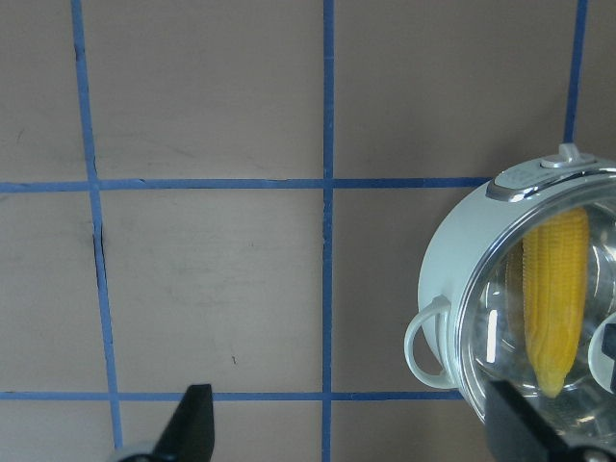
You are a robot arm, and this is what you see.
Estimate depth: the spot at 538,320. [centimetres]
Approximately 40.3 cm

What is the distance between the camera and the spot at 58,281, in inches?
Approximately 18.8 in

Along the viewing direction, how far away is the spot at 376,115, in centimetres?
Approximately 44.2 cm

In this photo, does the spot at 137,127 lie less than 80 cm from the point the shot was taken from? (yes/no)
Yes

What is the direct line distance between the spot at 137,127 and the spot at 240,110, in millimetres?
Approximately 105 mm

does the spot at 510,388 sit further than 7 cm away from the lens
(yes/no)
Yes

